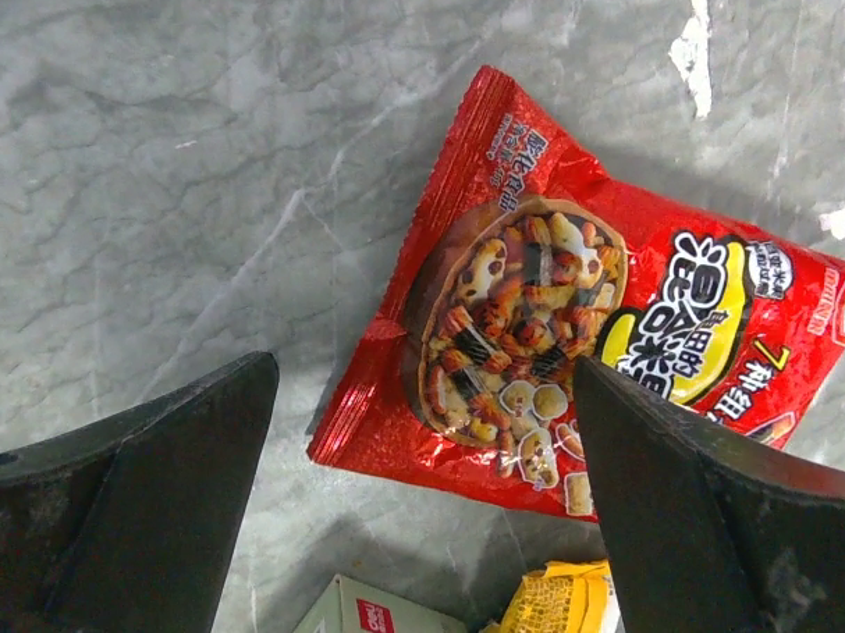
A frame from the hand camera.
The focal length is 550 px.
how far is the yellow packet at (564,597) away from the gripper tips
9.1 cm
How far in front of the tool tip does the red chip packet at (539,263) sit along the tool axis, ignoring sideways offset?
1.0 cm
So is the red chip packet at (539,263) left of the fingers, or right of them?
Right
